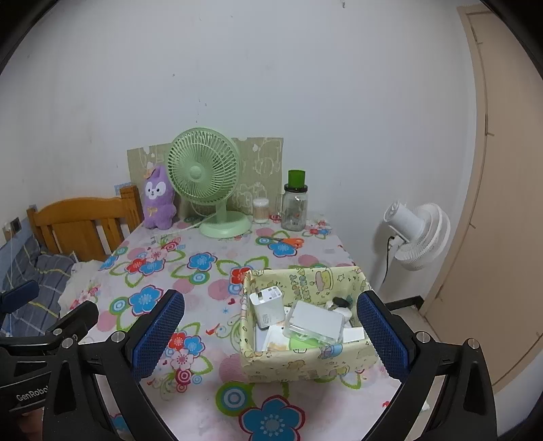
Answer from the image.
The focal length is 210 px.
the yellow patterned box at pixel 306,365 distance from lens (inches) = 8
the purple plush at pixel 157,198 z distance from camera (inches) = 24
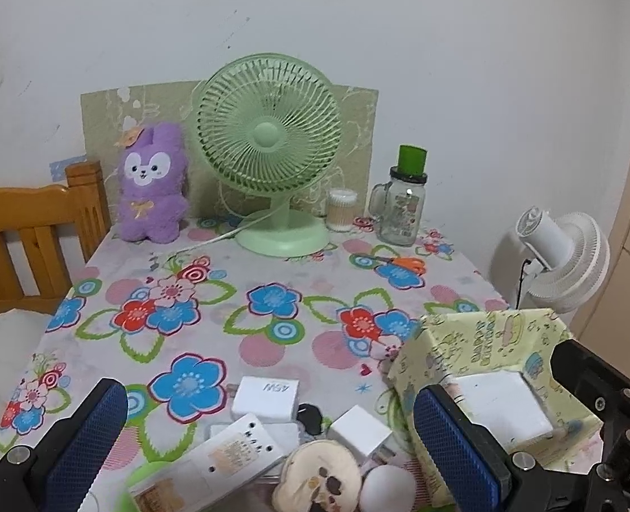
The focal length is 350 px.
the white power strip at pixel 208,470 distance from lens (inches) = 8
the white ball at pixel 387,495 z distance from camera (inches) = 9
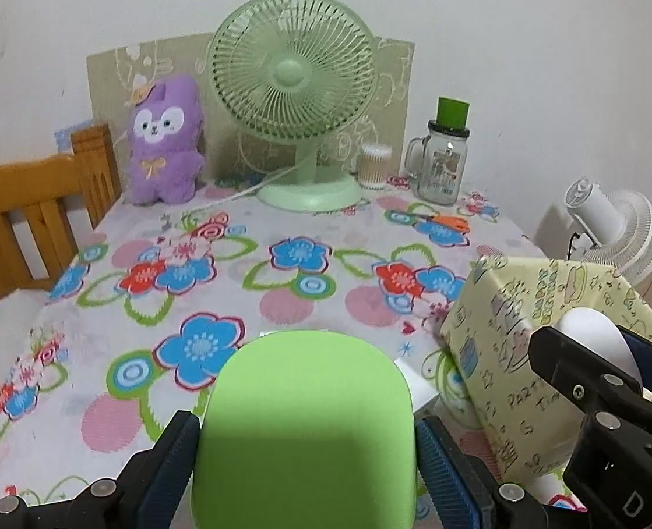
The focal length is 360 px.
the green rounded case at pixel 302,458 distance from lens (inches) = 4
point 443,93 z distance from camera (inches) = 25
